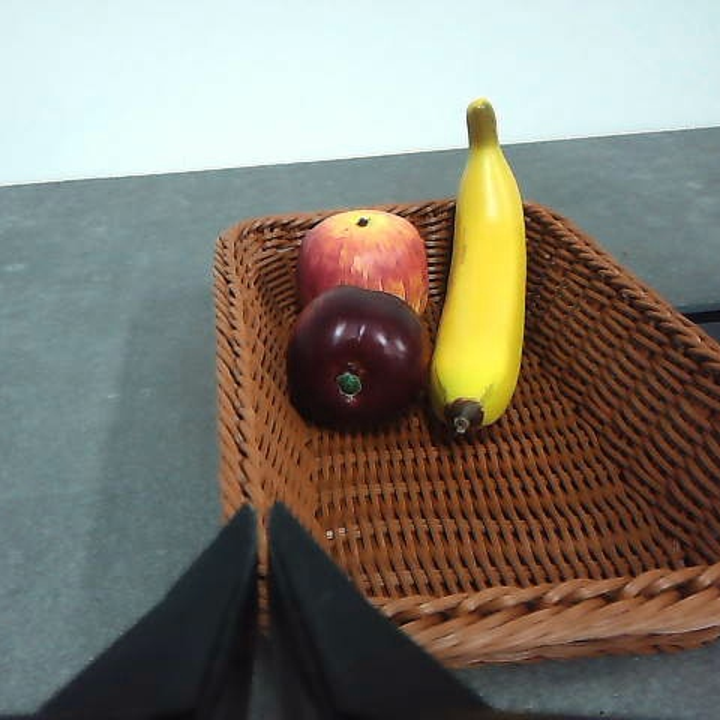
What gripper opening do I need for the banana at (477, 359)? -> 0.037 metres
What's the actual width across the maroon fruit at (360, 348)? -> 0.061 metres
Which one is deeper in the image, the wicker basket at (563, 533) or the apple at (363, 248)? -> the apple
